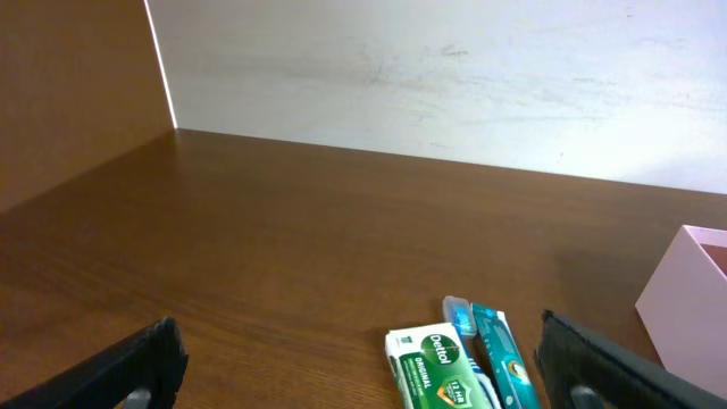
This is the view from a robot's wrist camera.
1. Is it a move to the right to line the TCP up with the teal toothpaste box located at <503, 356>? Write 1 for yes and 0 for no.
1
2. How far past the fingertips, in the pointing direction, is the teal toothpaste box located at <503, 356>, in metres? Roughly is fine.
0.12 m or so.
